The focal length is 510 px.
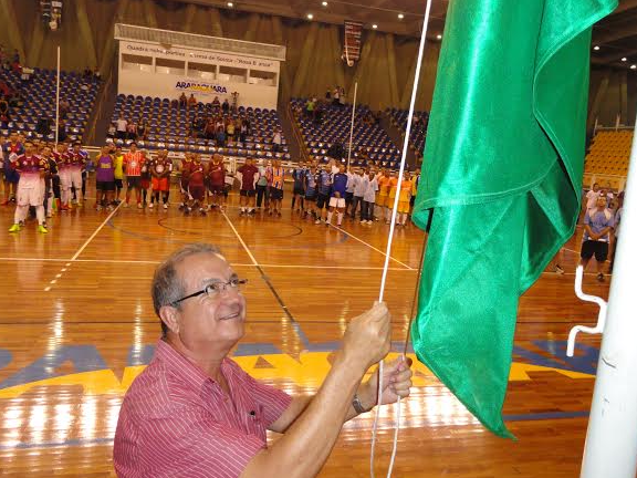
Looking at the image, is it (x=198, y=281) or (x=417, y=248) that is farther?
(x=417, y=248)

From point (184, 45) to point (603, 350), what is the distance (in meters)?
23.2

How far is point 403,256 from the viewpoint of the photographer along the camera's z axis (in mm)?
9488

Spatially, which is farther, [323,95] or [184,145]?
[323,95]

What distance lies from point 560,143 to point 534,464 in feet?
9.25

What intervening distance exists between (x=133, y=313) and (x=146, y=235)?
14.1 feet

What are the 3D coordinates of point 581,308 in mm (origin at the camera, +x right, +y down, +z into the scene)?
(3603, 946, 7038)

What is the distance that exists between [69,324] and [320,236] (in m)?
6.56

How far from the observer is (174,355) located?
1288 mm

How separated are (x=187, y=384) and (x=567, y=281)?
8.63 metres

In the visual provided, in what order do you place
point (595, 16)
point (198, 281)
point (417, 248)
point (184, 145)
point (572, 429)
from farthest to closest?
point (184, 145)
point (417, 248)
point (572, 429)
point (198, 281)
point (595, 16)

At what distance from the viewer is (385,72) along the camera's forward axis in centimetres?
2668

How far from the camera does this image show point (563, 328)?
236 inches

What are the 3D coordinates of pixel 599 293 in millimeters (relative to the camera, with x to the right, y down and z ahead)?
(4339, 842, 7906)

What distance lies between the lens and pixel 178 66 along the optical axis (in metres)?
22.2

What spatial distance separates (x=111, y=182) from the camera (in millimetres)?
12113

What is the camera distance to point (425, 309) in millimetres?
1064

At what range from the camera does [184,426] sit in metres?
1.09

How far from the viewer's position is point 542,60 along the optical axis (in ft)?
3.15

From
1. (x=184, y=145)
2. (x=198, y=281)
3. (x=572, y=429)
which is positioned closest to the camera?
(x=198, y=281)

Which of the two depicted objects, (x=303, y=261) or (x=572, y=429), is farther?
(x=303, y=261)

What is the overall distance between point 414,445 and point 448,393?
0.90 metres

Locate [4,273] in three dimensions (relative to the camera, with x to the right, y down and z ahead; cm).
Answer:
(-385, 43, 631)
